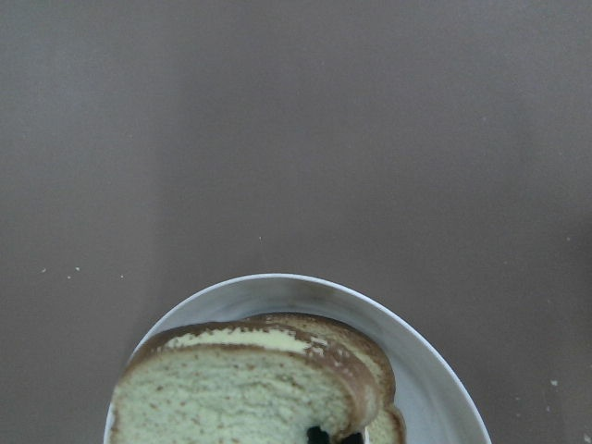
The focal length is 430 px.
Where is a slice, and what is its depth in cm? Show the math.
Location: (215, 383)
Edges: (118, 382), (375, 382)
Apparent span = 375 - 118 = 257 px
Actual span ≈ 9.6 cm
Depth = focal length * actual span / apparent span = 430 * 9.6 / 257 = 16.1 cm
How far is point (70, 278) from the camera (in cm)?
28.5
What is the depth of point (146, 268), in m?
0.268
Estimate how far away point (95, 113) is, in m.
0.288
